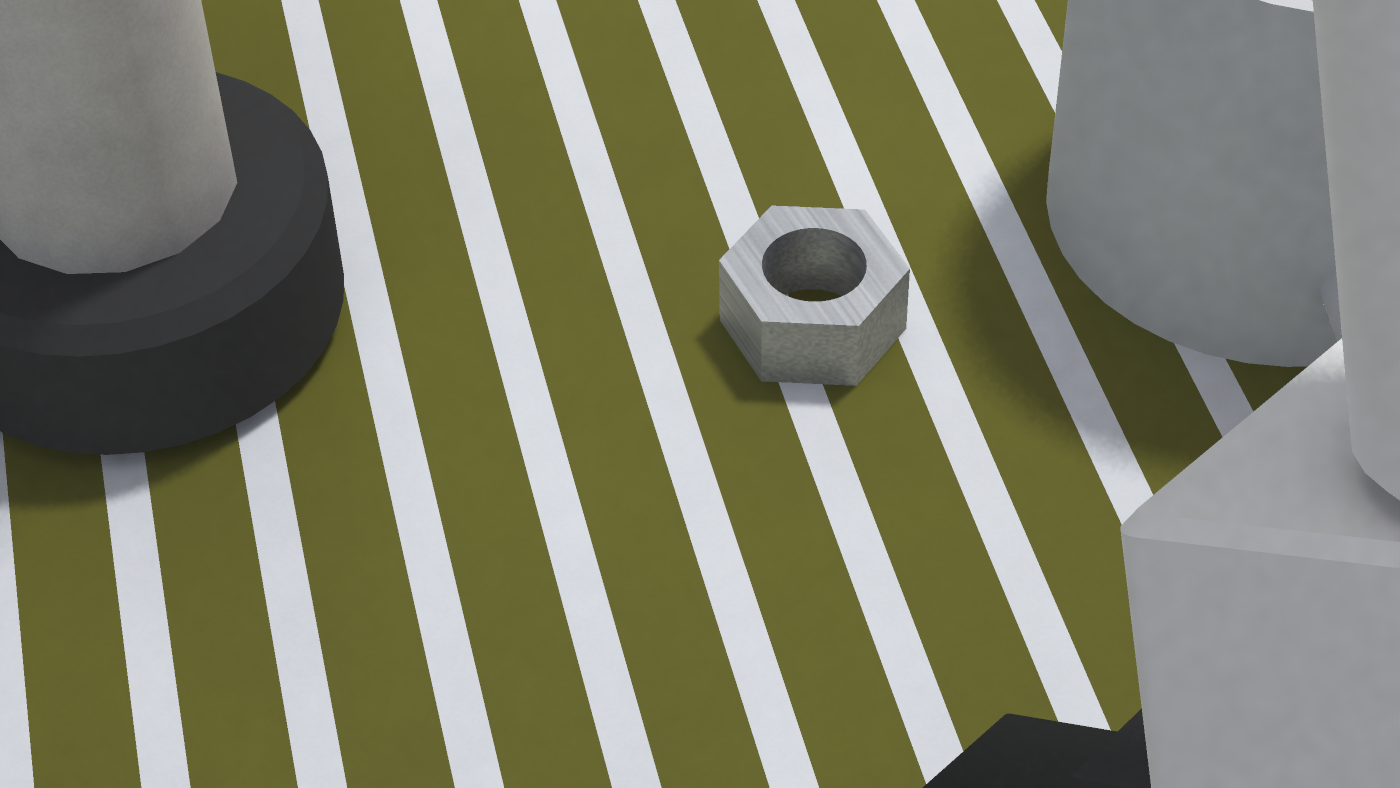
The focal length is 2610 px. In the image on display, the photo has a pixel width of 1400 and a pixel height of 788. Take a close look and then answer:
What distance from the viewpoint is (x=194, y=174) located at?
18.78 inches

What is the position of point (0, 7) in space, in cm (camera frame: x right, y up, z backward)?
(-11.7, 6.4, -43.5)

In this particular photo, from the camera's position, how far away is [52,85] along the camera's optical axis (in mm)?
447

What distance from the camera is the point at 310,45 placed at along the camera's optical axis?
578mm

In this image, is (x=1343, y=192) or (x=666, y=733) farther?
(x=666, y=733)

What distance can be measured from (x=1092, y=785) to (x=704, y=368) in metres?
0.253

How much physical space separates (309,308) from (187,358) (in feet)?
0.096

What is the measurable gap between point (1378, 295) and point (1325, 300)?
286 millimetres

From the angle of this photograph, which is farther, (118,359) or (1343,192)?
(118,359)

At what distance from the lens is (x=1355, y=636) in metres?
0.219

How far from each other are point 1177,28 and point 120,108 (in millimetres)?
186

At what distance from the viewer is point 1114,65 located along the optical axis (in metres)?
0.482

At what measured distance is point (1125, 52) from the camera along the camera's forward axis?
47.7cm

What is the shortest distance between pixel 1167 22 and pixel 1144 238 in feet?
0.170

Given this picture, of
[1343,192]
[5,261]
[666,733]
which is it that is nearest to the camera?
[1343,192]

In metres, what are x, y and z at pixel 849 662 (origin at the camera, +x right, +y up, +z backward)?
(0.026, -0.047, -0.461)

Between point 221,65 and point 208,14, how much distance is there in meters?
0.018

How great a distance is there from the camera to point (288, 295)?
0.488m

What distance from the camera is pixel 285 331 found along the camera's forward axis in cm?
49.3

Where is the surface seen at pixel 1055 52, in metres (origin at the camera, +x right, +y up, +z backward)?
(0.078, 0.075, -0.573)

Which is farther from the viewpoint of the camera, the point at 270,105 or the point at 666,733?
the point at 270,105

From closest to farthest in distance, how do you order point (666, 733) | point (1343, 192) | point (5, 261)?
point (1343, 192) < point (666, 733) < point (5, 261)

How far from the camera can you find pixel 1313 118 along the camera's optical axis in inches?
18.17
